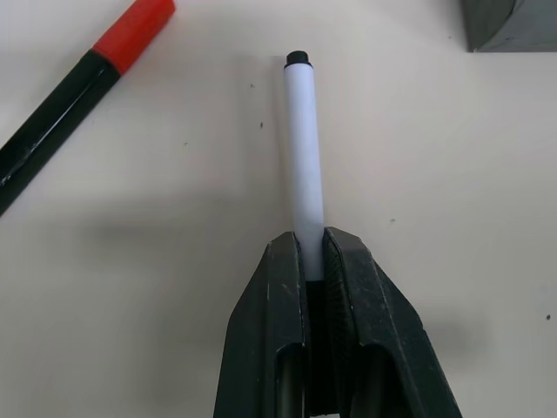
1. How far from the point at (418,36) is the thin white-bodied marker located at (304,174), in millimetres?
approx. 83 millimetres
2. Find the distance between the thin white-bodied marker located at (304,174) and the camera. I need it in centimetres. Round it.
approx. 9 centimetres
